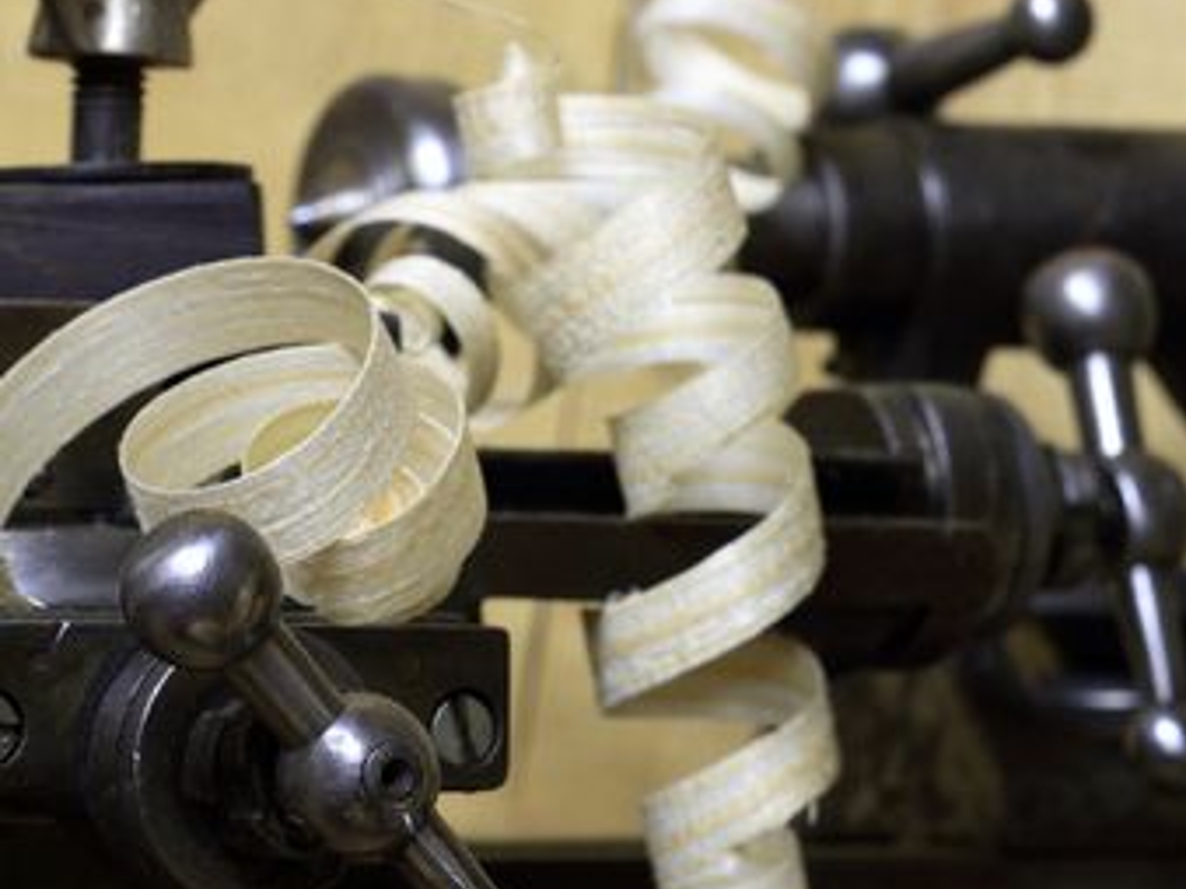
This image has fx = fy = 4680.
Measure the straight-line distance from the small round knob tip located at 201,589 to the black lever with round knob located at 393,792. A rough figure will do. Around 0.04 metres, point to point.
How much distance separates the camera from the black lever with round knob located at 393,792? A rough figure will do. Close to 0.59 metres.
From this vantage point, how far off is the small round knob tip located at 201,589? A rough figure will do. 0.57 metres, roughly.
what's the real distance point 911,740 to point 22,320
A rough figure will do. I get 0.23 metres.
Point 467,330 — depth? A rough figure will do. Depth: 0.75 metres.
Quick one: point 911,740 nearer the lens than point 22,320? No.
